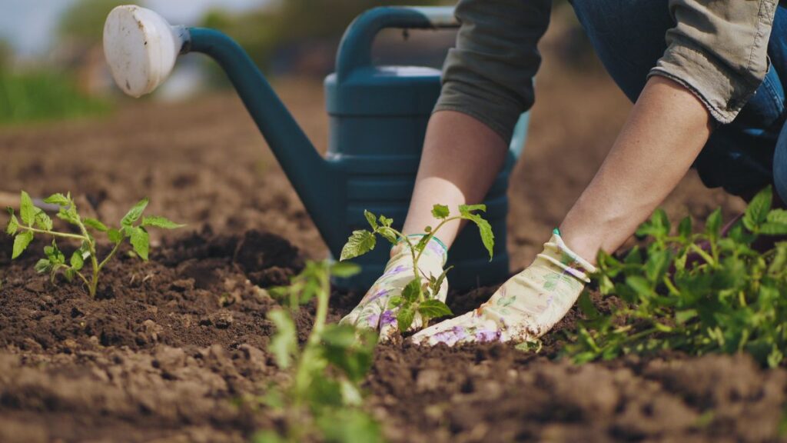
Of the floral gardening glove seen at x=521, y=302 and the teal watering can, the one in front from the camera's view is the floral gardening glove.
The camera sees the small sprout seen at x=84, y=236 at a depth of 1.44 m.
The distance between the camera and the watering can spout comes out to 1.61 m.
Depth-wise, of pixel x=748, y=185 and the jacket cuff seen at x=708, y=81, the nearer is the jacket cuff seen at x=708, y=81.
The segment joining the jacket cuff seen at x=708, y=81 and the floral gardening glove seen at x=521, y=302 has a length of 0.28 m.
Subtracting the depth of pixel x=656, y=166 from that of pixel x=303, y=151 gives 0.31 m.
